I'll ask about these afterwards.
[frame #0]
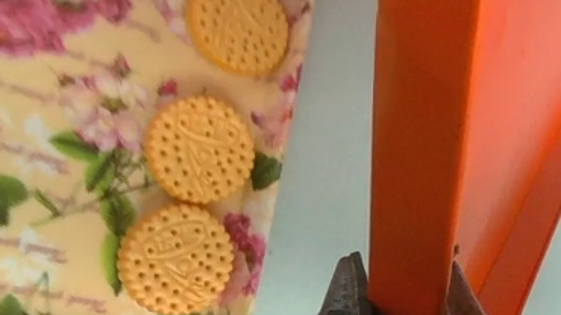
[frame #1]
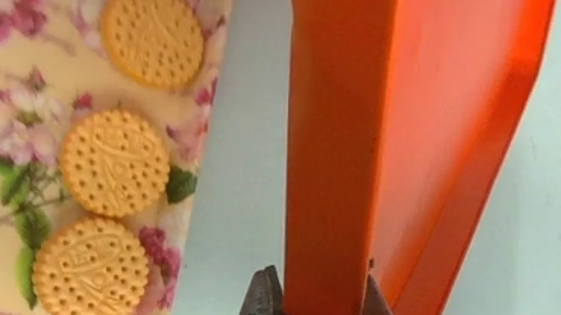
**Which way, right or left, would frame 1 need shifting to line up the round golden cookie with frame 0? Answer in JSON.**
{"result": "right"}

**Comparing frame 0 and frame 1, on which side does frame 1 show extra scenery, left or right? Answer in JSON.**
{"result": "right"}

